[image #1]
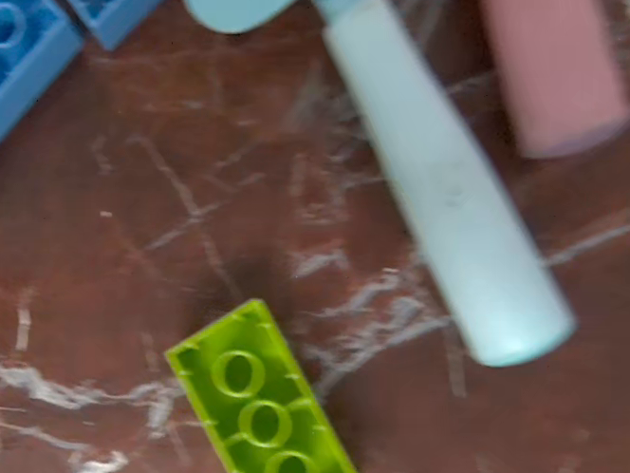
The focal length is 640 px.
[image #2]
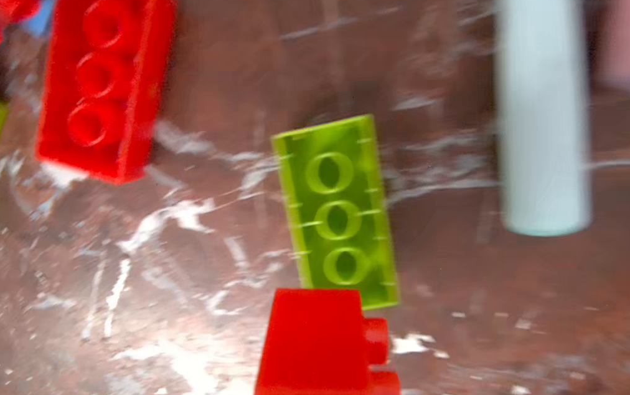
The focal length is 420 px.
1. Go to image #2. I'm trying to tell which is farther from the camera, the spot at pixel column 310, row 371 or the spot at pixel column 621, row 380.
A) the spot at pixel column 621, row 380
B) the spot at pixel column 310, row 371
A
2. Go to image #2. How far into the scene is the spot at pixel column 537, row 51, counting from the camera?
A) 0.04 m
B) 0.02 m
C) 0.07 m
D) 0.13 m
D
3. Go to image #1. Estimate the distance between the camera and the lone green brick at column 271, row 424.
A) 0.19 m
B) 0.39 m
A
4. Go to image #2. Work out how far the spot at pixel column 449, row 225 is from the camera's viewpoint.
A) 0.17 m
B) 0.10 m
A
